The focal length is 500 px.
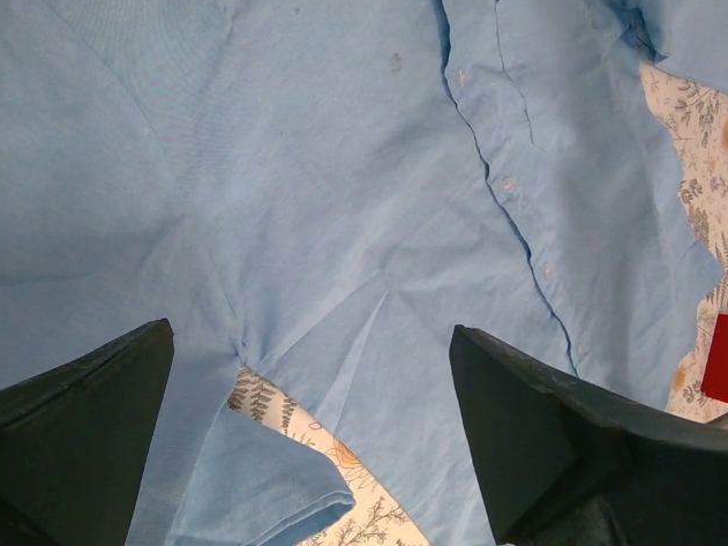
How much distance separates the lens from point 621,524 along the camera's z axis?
71 millimetres

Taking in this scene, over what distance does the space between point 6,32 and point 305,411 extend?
0.24 metres

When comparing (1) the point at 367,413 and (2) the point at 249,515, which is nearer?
(2) the point at 249,515

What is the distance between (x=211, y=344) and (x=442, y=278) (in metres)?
0.16

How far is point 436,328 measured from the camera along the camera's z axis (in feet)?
1.12

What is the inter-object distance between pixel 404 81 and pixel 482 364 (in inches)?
9.28

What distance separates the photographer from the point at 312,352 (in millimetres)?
283

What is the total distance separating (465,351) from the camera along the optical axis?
0.14m

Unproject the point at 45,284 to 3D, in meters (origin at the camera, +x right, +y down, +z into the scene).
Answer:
(-0.140, 0.005, 0.205)

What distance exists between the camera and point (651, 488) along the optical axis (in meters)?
0.07

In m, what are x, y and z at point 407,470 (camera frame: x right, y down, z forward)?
(0.029, 0.134, 0.338)

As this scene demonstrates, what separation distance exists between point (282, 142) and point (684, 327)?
1.711ft

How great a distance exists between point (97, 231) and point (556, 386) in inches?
7.93

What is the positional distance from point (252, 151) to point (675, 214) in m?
0.48

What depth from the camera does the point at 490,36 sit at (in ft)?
1.17

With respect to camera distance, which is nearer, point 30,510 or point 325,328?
point 30,510

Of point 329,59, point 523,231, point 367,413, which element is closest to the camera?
point 329,59

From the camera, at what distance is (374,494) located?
329mm

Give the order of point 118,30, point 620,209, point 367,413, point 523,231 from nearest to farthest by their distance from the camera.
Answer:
1. point 118,30
2. point 367,413
3. point 523,231
4. point 620,209

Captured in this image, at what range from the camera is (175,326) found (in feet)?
0.79

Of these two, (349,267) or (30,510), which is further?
(349,267)

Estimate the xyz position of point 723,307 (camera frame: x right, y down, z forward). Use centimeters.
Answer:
(43.7, 4.3, 64.2)

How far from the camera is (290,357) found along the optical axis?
275mm
